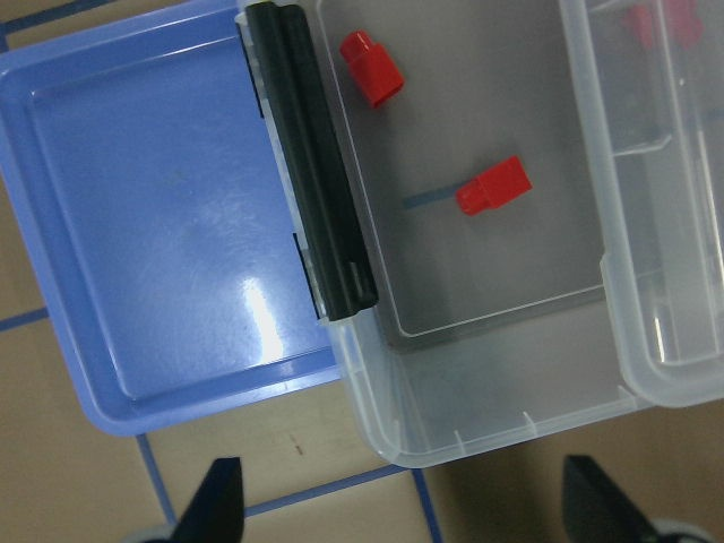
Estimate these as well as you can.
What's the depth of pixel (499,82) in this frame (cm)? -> ~45.3 cm.
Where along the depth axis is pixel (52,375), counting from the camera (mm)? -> ~476 mm.
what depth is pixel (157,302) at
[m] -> ~0.470 m.
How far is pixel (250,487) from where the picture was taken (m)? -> ~0.496 m.
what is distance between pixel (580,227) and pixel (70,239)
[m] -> ~0.453 m.
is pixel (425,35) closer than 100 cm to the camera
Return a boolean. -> True
